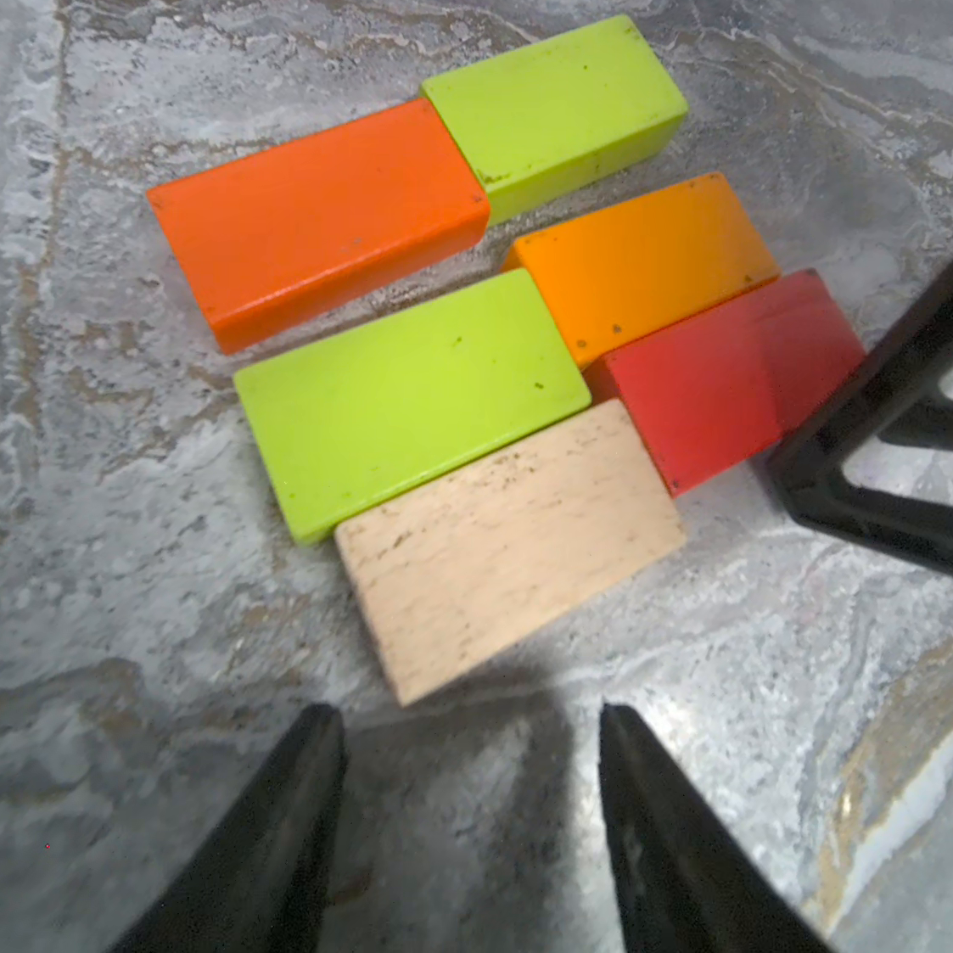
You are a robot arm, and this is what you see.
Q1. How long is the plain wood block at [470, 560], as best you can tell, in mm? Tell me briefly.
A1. around 55 mm

